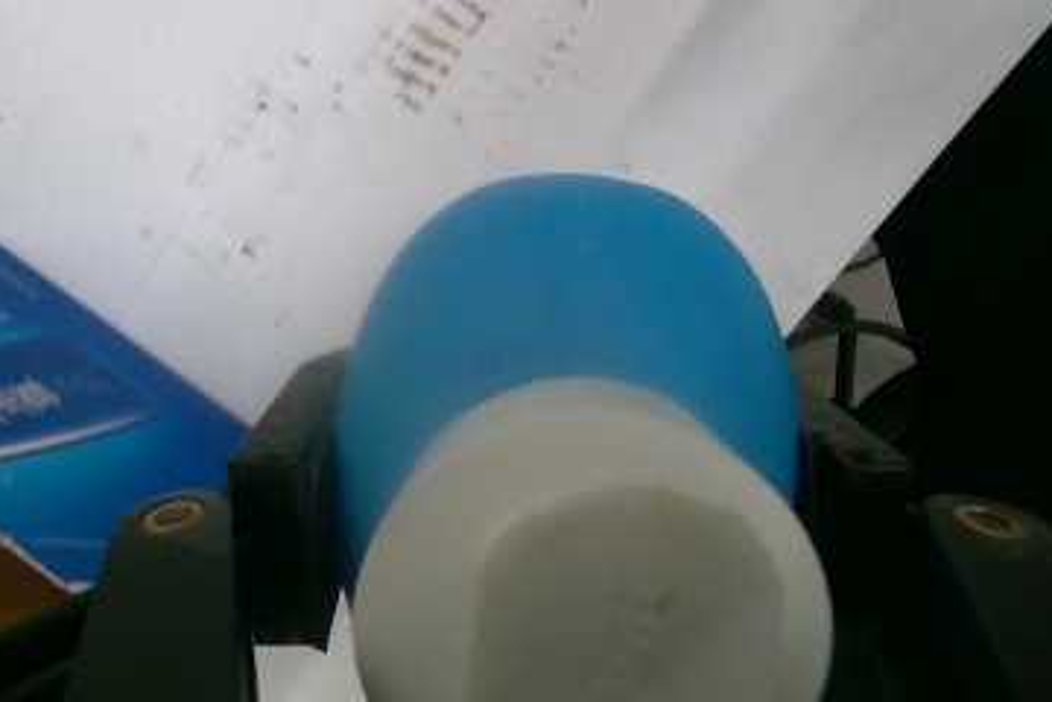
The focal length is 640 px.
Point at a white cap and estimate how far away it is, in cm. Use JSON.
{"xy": [591, 568], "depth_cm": 5.4}
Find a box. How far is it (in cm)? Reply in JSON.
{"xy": [33, 419], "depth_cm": 25.1}
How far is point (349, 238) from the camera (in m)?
0.341
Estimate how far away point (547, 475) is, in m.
0.055
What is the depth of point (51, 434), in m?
0.250
